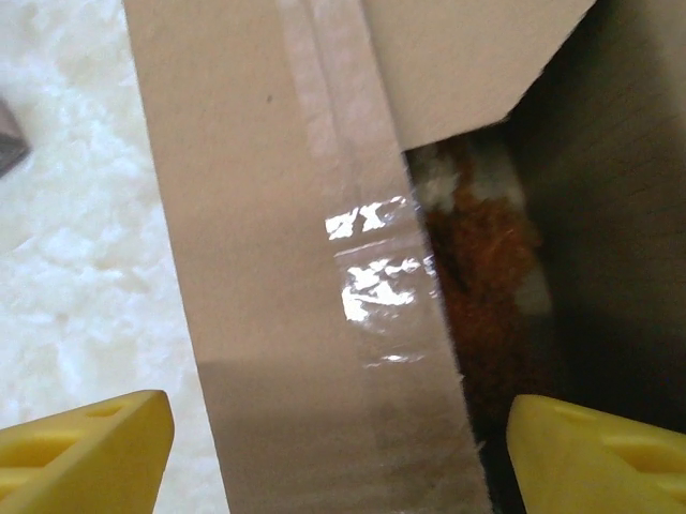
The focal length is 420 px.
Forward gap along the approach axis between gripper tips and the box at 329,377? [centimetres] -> 1.2 centimeters
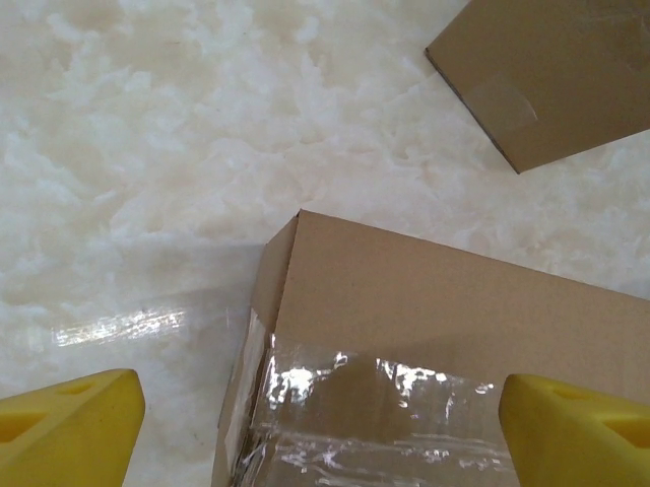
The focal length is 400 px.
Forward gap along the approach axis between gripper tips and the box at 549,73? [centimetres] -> 21.3 centimeters
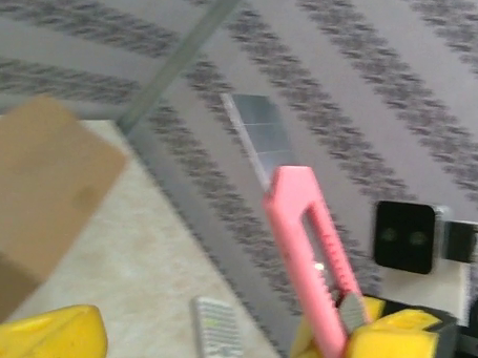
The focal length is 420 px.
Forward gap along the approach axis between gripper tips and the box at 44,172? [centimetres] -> 31.4 centimeters
